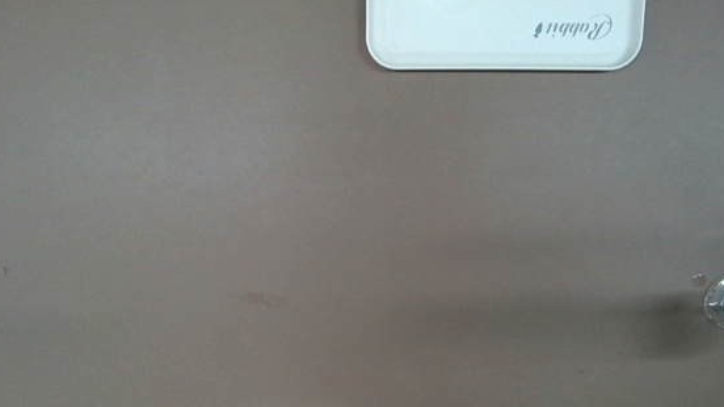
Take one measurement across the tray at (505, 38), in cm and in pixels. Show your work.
Real size ≈ 31.2 cm
Edge pixels: (366, 3), (645, 3)
Apparent size = 645 - 366 = 279 px
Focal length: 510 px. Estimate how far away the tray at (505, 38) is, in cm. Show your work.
Depth = focal length · real size / apparent size = 510 · 31.2 / 279 = 57.0 cm
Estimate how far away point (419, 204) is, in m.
0.600
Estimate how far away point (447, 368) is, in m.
0.628
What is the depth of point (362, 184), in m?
0.597
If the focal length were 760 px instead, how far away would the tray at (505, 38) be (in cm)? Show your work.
Depth = focal length · real size / apparent size = 760 · 31.2 / 279 = 85.0 cm
